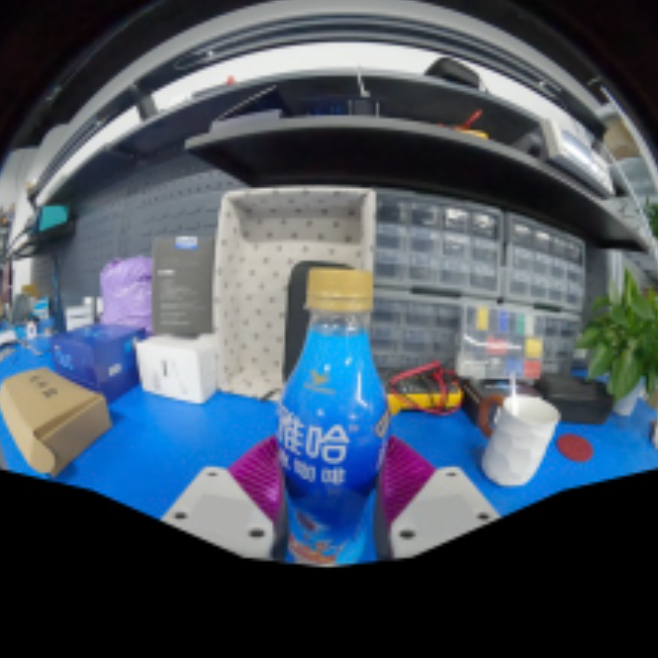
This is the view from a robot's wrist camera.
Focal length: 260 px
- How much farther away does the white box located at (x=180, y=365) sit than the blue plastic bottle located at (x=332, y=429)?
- approx. 30.0 cm
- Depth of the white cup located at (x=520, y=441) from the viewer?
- approx. 20.5 cm
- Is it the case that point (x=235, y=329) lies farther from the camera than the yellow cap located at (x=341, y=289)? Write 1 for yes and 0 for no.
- 1
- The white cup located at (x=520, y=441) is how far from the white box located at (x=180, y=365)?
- approx. 49.4 cm
